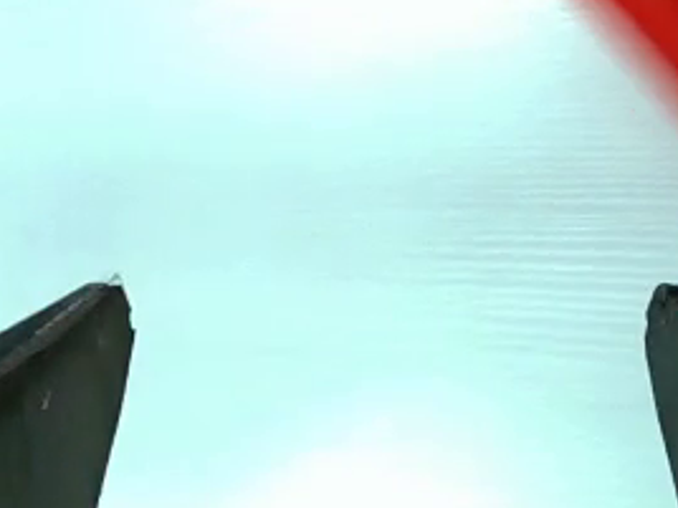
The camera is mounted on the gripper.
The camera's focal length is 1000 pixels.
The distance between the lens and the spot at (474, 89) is 0.327m.
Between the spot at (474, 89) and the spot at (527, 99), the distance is 0.019m.
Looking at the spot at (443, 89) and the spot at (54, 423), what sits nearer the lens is the spot at (54, 423).
